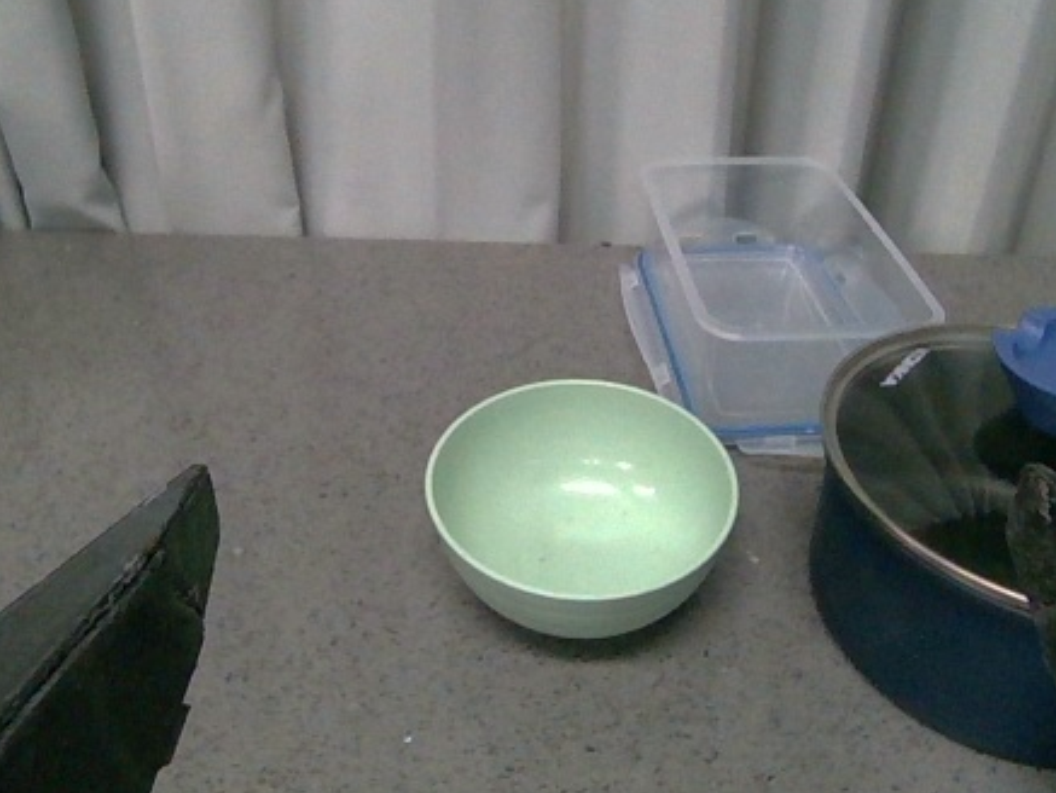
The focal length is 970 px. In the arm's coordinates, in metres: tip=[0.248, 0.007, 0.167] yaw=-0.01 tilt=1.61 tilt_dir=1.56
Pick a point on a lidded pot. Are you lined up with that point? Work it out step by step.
Lidded pot: pixel (938, 634)
Spot straight below the gripper: below the picture
Gap right in the picture: about 0.138 m
Gap up in the picture: about 0.166 m
Picture right, in the arm's axes = (cos(yaw), sin(yaw)) = (cos(-0.01), sin(-0.01)) = (1.000, -0.010)
Picture up, in the arm's axes = (-sin(yaw), cos(yaw)) = (0.010, 1.000)
Move = gap right * picture right + gap up * picture up = 0.138 * (1.000, -0.010) + 0.166 * (0.010, 1.000) = (0.140, 0.165) m
New position = tip + move = (0.248, 0.007) + (0.140, 0.165) = (0.388, 0.172) m
Distance to move = sqrt(0.140^2 + 0.165^2) = 0.216 m
Lined up (within 0.02 m)? 0.216 >= 0.02, so no
